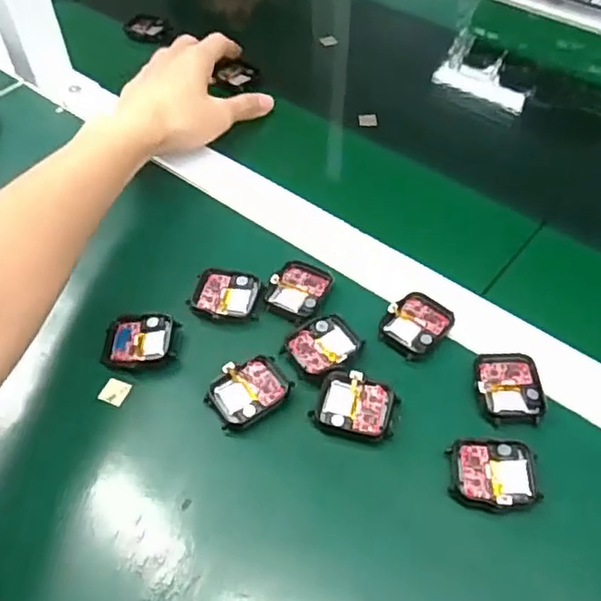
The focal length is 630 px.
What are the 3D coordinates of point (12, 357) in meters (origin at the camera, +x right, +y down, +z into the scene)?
(-0.147, 0.029, 0.325)

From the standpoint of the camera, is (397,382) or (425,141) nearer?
(397,382)

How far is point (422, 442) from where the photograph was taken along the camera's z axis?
1.173ft

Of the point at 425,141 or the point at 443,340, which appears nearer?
the point at 443,340

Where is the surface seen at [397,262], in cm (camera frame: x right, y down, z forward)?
(6.8, -2.7, 44.6)

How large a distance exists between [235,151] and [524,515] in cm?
39.5

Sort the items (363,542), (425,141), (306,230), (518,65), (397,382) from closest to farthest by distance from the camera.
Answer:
(363,542)
(397,382)
(306,230)
(518,65)
(425,141)

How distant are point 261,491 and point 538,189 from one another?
75.7 cm

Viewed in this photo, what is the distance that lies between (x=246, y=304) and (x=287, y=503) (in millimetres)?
133

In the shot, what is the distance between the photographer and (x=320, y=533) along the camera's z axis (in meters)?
0.34

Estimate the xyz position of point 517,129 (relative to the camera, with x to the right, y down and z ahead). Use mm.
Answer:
(325, -255, 940)

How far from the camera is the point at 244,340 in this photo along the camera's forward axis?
0.40 meters

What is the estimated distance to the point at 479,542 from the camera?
0.33 metres

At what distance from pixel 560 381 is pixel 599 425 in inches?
1.27

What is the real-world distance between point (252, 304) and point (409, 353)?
107 mm

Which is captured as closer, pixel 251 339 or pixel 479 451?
pixel 479 451

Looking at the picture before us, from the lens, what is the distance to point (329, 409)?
1.209ft

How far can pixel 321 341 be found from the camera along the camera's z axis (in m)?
0.40

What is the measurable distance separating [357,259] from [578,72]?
479 mm

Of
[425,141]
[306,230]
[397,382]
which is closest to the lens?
[397,382]

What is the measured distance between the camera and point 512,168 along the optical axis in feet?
3.18

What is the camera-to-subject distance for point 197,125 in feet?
1.63

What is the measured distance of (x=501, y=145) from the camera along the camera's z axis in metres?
0.96
